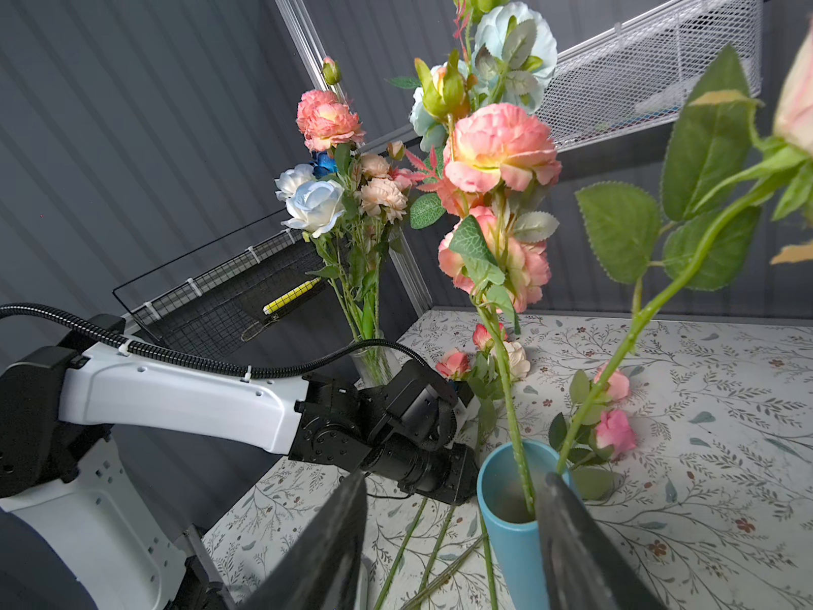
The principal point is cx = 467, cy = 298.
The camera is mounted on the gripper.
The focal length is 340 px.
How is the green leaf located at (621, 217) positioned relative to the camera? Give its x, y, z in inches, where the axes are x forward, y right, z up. 5.5, 2.7, 1.2
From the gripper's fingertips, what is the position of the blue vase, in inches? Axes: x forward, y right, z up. 5.3, 1.6, -3.9
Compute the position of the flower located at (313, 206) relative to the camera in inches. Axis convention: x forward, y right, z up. 16.4, -6.7, 4.1
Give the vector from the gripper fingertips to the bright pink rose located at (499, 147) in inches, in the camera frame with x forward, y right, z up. 3.8, 1.1, 5.1
